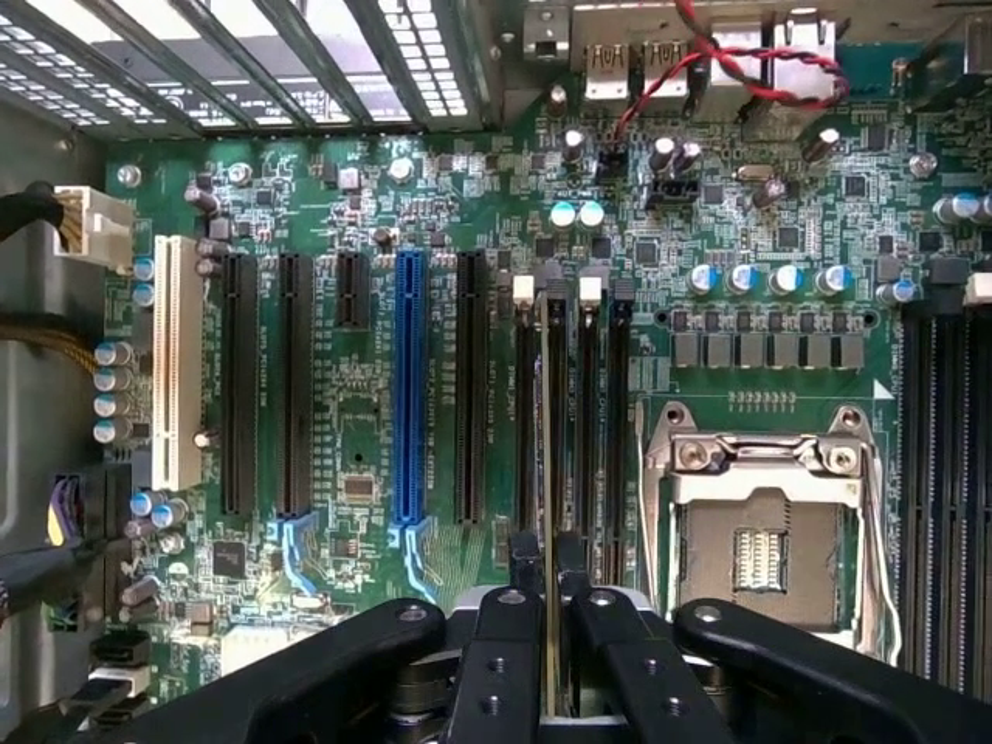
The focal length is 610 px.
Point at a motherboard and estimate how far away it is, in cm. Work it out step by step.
Pixel: (397, 352)
Edge pixels: (99, 397), (902, 351)
Span in pixels = √((902 − 99)² + (397 − 351)²) = 804 px
Real span ≈ 27.0 cm
Distance from the camera = focal length × real span / span in pixels = 610 × 27.0 / 804 = 20.5 cm
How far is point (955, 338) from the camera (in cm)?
18.9
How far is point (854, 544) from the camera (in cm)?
19.5
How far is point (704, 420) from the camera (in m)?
0.20
